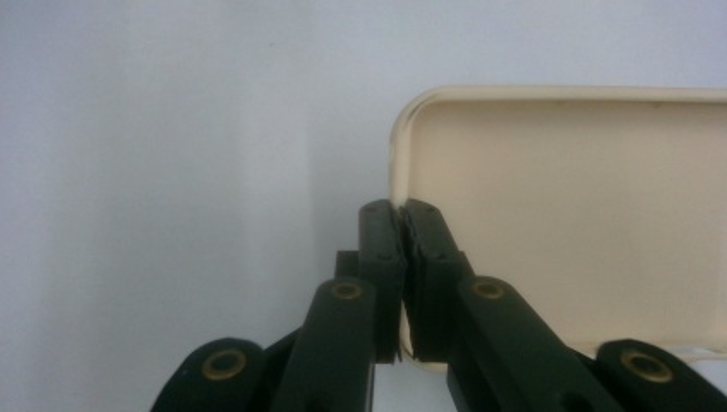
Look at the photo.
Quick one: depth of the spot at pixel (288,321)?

151 mm

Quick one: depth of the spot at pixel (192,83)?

168 mm

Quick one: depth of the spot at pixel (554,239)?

120 mm

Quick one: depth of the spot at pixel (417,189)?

111 mm

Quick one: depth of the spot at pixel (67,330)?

139 mm

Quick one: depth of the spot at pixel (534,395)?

47 mm

